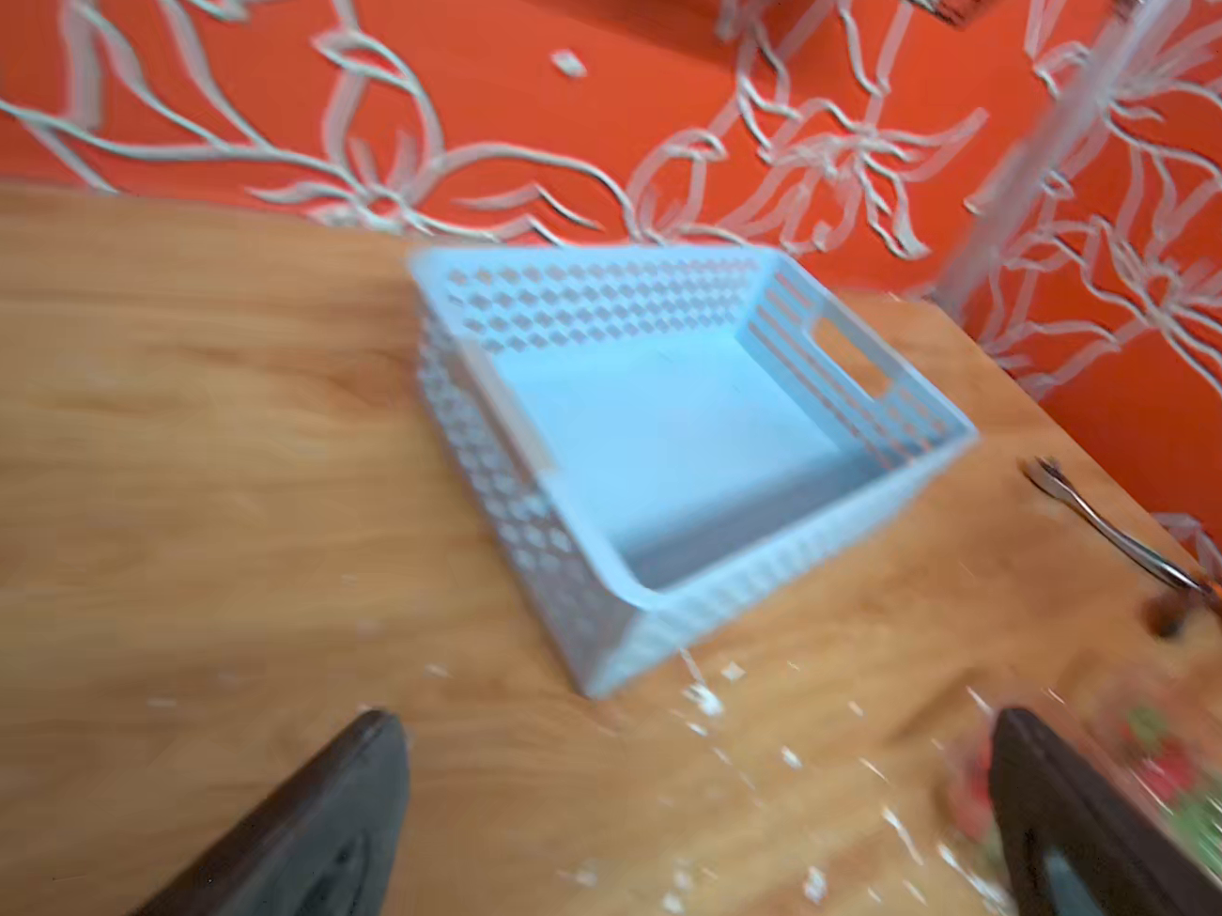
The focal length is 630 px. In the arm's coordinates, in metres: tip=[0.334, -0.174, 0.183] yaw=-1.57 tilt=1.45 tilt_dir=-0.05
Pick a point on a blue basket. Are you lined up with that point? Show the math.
Blue basket: at (678, 457)
Where the gripper would land if it went straight down: below the picture
Offset right in the picture ≈ 0.051 m
Offset up in the picture ≈ 0.256 m
Picture right, in the arm's axes = (cos(yaw), sin(yaw)) = (cos(-1.57), sin(-1.57)) = (0.001, -1.000)
Picture up, in the arm's axes = (-sin(yaw), cos(yaw)) = (1.000, 0.001)
Move = offset right × picture right + offset up × picture up = 0.051 × (0.001, -1.000) + 0.256 × (1.000, 0.001) = (0.256, -0.051) m
Goal = tip + move = (0.334, -0.174) + (0.256, -0.051) = (0.590, -0.225) m
Length of the move = √(0.256² + (-0.051)²) = 0.261 m
Lined up (within 0.02 m)? 0.261 ≥ 0.02, so no
